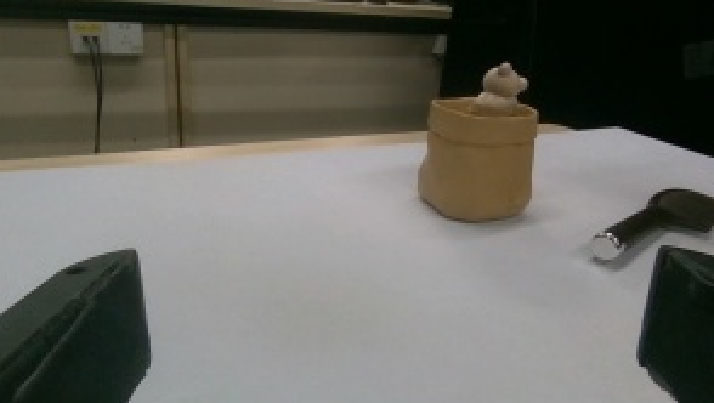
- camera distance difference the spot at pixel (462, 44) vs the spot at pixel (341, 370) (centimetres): 129.0
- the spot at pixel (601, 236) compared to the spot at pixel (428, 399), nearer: spot at pixel (428, 399)
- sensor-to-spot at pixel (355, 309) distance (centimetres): 27.1
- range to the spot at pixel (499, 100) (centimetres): 39.9
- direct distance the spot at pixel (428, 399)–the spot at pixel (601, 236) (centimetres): 19.0
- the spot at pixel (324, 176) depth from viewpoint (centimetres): 44.2
